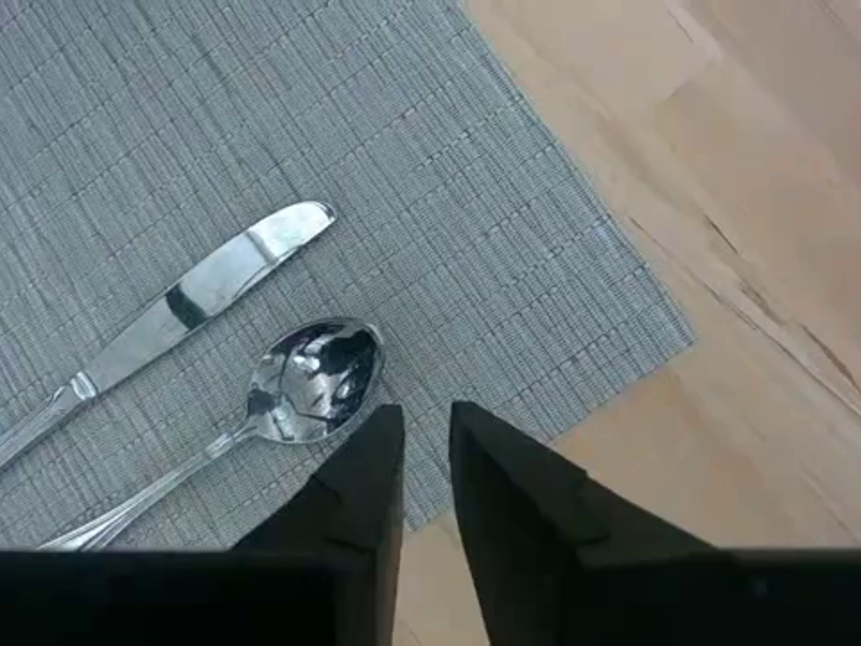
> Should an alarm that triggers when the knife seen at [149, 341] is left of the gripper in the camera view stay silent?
no
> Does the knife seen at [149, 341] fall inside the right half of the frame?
no
